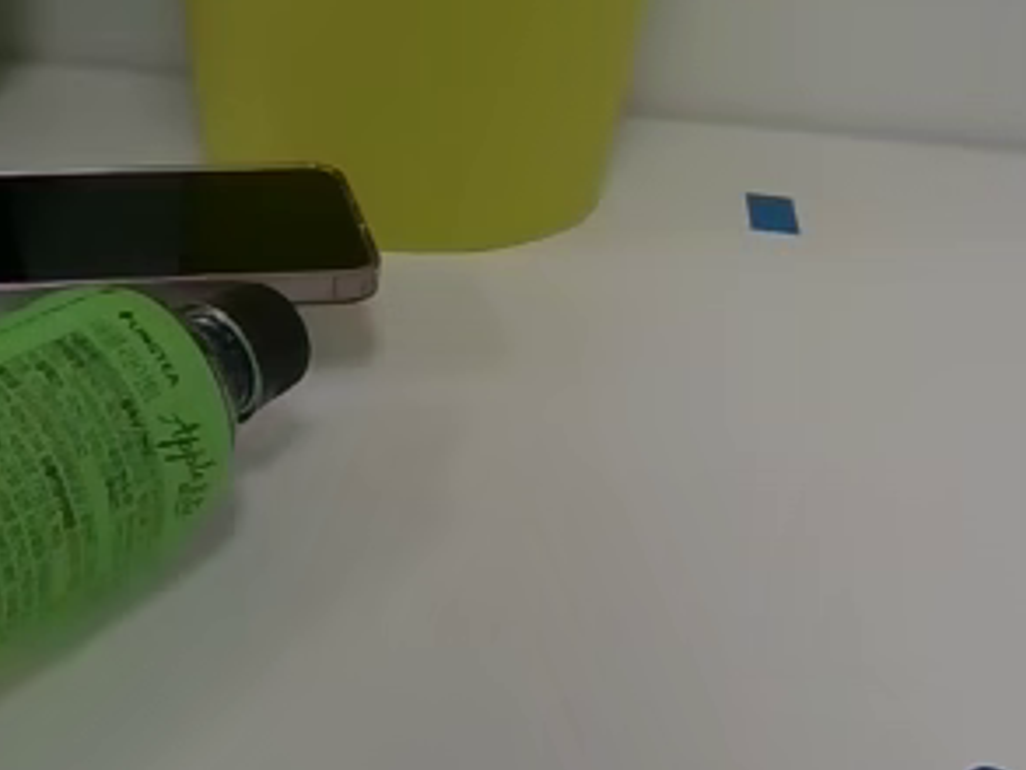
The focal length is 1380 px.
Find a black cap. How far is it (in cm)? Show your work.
Location: (267, 327)
Opposite edges: (246, 285), (291, 388)
Span in the image = sqrt((291 - 246)**2 + (388 - 285)**2) = 112 px
Actual span ~ 2.8 cm
Distance from the camera = focal length * actual span / span in the image = 1380 * 2.8 / 112 = 34.5 cm
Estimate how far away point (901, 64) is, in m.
0.617
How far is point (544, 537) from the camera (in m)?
0.347
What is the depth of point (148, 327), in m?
0.300
